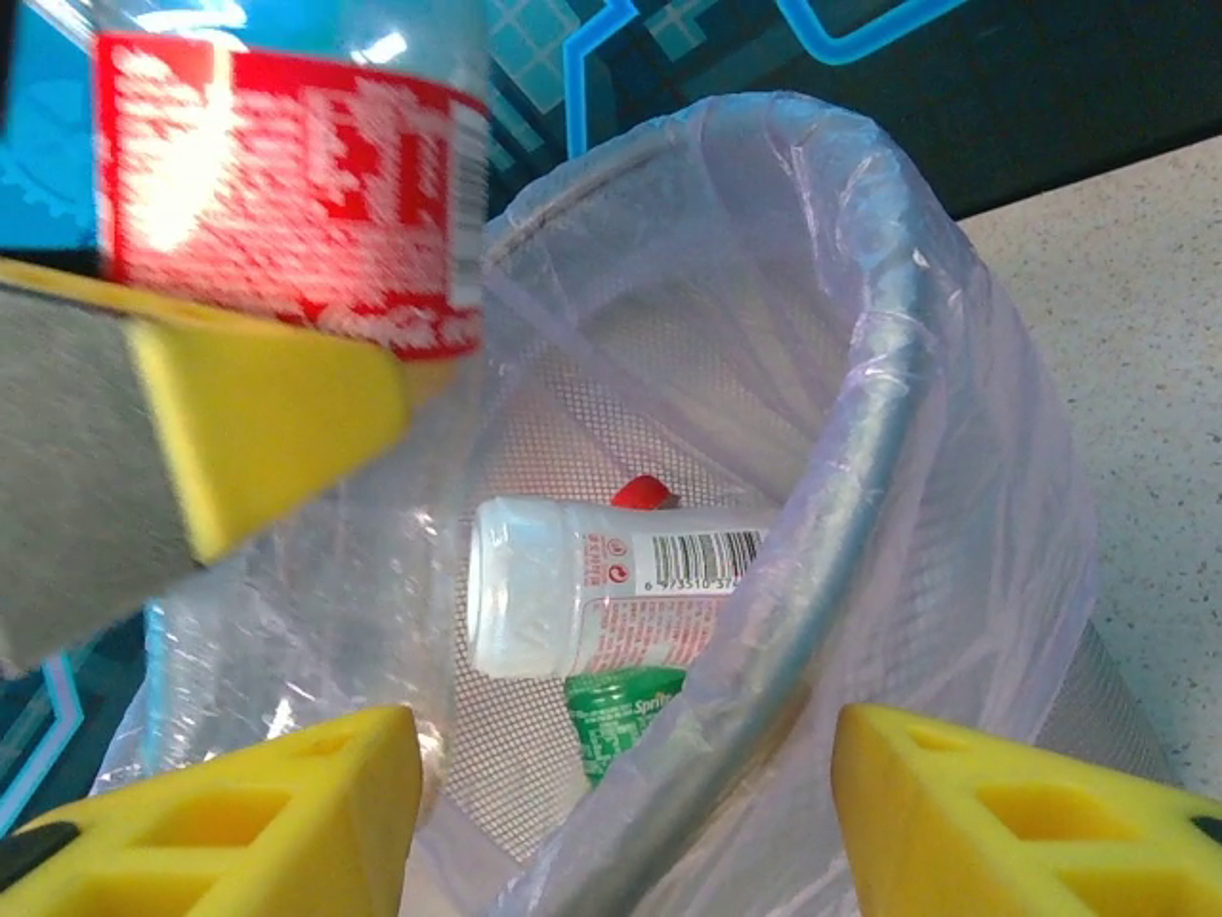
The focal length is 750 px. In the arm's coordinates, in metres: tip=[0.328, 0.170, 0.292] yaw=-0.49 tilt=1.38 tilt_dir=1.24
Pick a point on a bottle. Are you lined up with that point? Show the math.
Bottle: pixel (579, 587)
Where the gripper would land if lowered straight down: (624, 743)
Error right in the image: about -0.063 m
Error up in the image: about 0.095 m
Image right, in the arm's axes = (cos(yaw), sin(yaw)) = (cos(-0.49), sin(-0.49)) = (0.882, -0.471)
Image up, in the arm's axes = (-sin(yaw), cos(yaw)) = (0.471, 0.882)
Move = error right * image right + error up * image up = -0.063 * (0.882, -0.471) + 0.095 * (0.471, 0.882) = (-0.011, 0.113) m
New position = tip + move = (0.328, 0.170) + (-0.011, 0.113) = (0.317, 0.283) m
Distance to move = sqrt((-0.011)^2 + 0.113^2) = 0.114 m
Lined up (within 0.02 m)? 0.114 >= 0.02, so no
